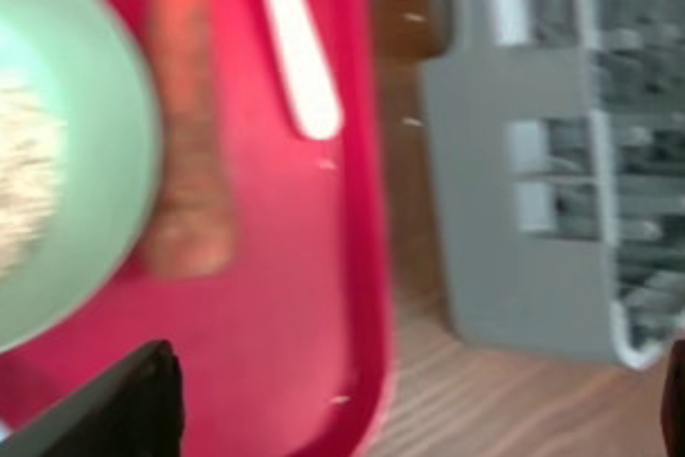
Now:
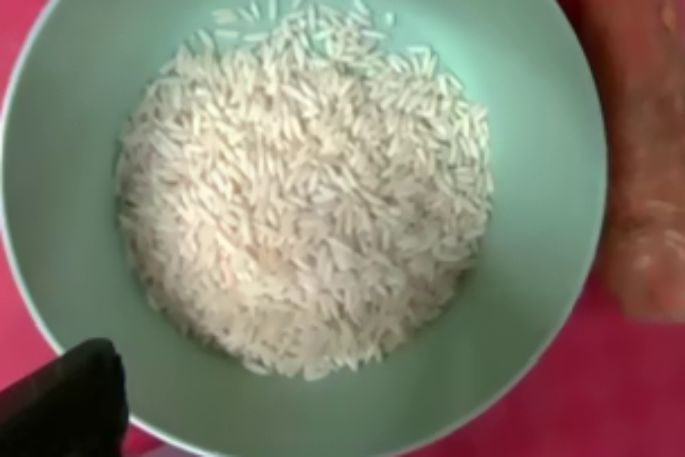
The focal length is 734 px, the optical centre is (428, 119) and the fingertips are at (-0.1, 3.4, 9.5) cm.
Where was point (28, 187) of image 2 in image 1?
out of view
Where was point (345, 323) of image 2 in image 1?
out of view
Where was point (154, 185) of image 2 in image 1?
out of view
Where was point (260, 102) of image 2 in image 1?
out of view
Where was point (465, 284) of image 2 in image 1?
[34, 251]
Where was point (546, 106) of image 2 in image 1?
[116, 120]
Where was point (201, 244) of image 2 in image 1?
out of view
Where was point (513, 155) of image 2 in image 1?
[84, 155]
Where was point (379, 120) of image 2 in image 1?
out of view
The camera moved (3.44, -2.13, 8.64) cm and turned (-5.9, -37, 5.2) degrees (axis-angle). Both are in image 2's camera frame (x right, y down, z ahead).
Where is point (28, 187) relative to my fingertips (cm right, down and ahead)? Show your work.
Same point in image 1: out of view, so can't triangulate
Estimated depth: about 14.0 cm
Right of the camera = (x - centre x) * depth / focal length = (28 - 428) * 14.0 / 734 = -7.6 cm
Down from the camera = (y - centre y) * depth / focal length = (187 - 119) * 14.0 / 734 = 1.3 cm
Offset = (right, down, depth) - fingertips = (-7.6, 1.3, 14.0) - (-0.1, 3.4, 9.5) = (-7.5, -2.1, 4.5) cm
If I closed now, would that point be between the fingertips? no
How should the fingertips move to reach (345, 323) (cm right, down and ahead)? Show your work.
Same point in image 1: out of view, so can't triangulate
Estimated depth: about 17.3 cm
Right of the camera = (x - centre x) * depth / focal length = (345 - 428) * 17.3 / 734 = -2.0 cm
Down from the camera = (y - centre y) * depth / focal length = (323 - 119) * 17.3 / 734 = 4.8 cm
Offset = (right, down, depth) - fingertips = (-2.0, 4.8, 17.3) - (-0.1, 3.4, 9.5) = (-1.9, 1.4, 7.8) cm
If I closed now, would that point be between the fingertips? no
